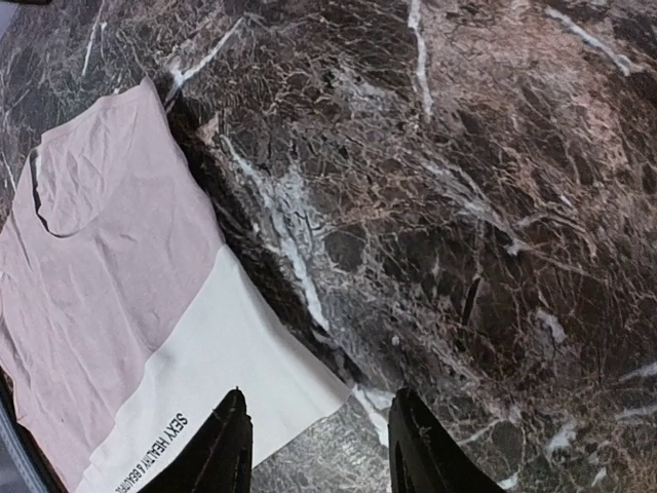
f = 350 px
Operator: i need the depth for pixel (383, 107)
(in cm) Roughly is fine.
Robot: 12
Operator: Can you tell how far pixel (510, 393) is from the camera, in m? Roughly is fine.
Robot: 0.11
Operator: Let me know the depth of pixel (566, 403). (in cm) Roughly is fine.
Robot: 10
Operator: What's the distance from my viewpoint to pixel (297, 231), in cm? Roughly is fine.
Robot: 14
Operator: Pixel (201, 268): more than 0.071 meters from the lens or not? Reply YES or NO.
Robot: YES.
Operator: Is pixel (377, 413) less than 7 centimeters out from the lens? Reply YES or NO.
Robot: NO.
